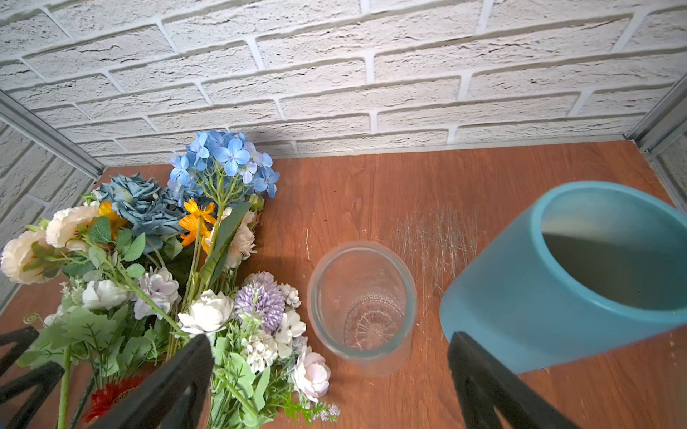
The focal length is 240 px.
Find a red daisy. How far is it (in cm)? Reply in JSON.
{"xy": [106, 397], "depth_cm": 29.1}
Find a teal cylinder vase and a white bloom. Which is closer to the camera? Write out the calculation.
Teal cylinder vase: pixel (573, 286), depth ≈ 11.1 cm
White bloom: pixel (211, 310), depth ≈ 26.3 cm
Depths: 11.1 < 26.3
Closer: teal cylinder vase
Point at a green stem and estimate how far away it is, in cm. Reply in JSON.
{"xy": [68, 350], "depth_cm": 32.2}
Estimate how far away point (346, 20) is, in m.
0.327
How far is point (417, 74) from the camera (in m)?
0.371
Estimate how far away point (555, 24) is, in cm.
29.8
